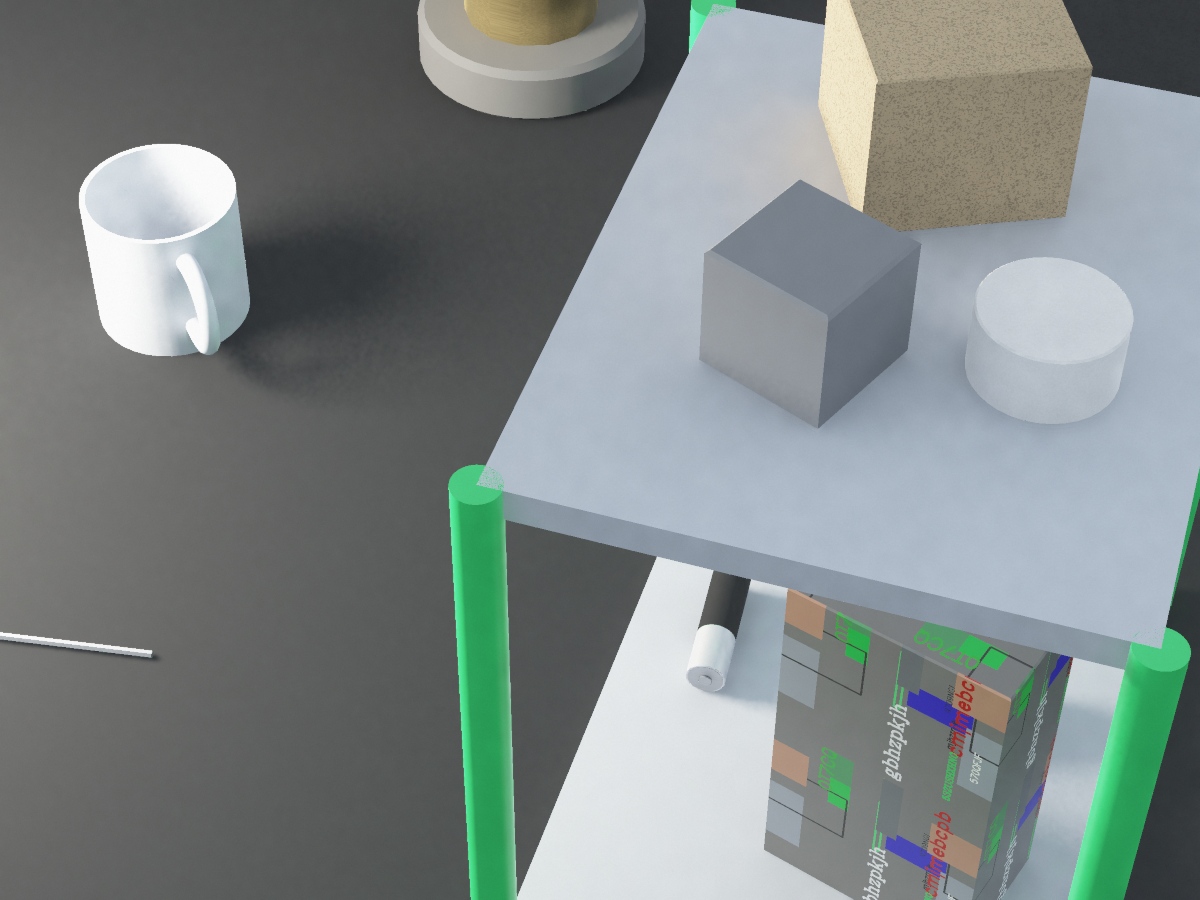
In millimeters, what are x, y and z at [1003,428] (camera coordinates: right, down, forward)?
(139, -7, 854)

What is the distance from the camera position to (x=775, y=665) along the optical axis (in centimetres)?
114.1

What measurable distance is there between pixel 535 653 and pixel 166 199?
0.346 meters

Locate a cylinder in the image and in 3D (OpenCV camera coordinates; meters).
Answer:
[1048, 340], at (0.152, -0.037, 0.841)

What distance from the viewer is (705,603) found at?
3.773 feet

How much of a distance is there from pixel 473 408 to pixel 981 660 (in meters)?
0.423

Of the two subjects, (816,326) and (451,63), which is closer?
(816,326)

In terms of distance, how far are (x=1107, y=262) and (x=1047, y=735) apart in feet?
0.650

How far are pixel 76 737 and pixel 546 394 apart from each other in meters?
0.374

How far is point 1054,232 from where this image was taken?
926 mm

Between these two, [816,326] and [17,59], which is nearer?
[816,326]

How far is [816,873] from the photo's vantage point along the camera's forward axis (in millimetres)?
1055

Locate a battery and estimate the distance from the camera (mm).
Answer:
(717, 631), 1131 mm

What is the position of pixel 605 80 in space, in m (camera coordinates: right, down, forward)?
(0.003, -0.214, 1.440)

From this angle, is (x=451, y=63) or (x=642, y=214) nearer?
(x=642, y=214)

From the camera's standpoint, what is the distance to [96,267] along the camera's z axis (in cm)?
128.0

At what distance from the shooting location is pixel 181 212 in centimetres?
133.3

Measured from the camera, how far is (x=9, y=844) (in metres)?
1.086

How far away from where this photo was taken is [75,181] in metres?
1.403
